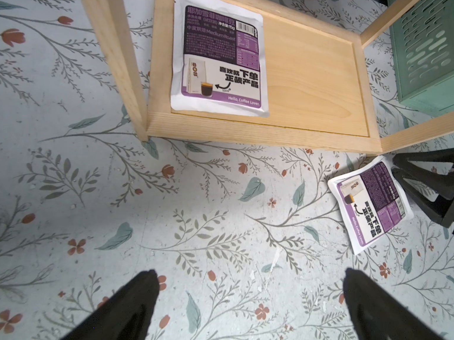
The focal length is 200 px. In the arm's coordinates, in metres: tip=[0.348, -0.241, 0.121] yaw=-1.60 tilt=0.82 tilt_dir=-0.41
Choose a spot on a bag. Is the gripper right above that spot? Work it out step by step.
Bag: pixel (219, 83)
Going straight down, the gripper lands at: (207, 254)
Error right in the picture: about -0.002 m
Error up in the picture: about 0.151 m
Picture right, in the arm's axes = (cos(yaw), sin(yaw)) = (cos(-1.60), sin(-1.60)) = (-0.029, -1.000)
Picture up, in the arm's axes = (-sin(yaw), cos(yaw)) = (1.000, -0.029)
Move = error right * picture right + error up * picture up = -0.002 * (-0.029, -1.000) + 0.151 * (1.000, -0.029) = (0.151, -0.002) m
Goal = tip + move = (0.348, -0.241) + (0.151, -0.002) = (0.499, -0.243) m
Length of the move = sqrt(0.151^2 + (-0.002)^2) = 0.151 m
Lined up (within 0.02 m)? 0.151 >= 0.02, so no
